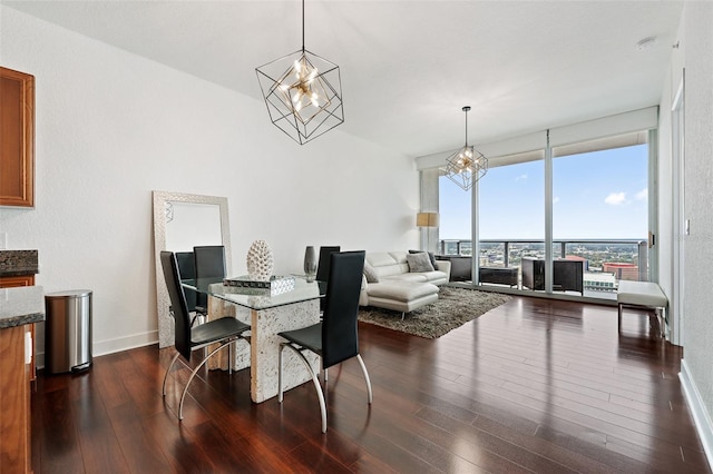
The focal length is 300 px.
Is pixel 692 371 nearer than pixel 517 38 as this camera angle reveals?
Yes

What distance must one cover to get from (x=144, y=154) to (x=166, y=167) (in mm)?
225

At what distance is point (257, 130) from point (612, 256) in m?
5.89

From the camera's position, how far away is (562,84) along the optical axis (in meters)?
3.63

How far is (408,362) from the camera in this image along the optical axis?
2709 millimetres

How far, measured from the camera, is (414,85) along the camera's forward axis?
3646 mm

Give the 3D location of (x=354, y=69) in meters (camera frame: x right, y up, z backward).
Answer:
(-0.02, 1.84, -3.28)

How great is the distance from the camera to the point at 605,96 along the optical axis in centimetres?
400

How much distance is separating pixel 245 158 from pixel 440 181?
4625mm

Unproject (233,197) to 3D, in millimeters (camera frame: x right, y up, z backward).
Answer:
(-1541, 495, -3750)

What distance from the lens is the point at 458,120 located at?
4824mm

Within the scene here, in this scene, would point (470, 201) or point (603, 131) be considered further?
point (470, 201)

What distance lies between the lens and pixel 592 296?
4.97m

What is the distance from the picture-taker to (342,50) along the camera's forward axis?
293 centimetres

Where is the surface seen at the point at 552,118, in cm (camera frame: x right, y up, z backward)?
(311, 189, -476)

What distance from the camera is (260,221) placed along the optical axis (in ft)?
13.3

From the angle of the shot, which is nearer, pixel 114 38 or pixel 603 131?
pixel 114 38

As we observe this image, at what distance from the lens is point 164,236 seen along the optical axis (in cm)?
316

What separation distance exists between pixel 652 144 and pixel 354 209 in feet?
15.2

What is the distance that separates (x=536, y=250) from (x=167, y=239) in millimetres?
5894

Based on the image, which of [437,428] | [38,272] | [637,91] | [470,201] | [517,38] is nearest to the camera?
[437,428]

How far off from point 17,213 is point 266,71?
257 cm

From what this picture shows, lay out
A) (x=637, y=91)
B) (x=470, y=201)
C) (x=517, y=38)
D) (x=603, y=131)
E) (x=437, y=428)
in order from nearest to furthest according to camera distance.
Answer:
(x=437, y=428) → (x=517, y=38) → (x=637, y=91) → (x=603, y=131) → (x=470, y=201)
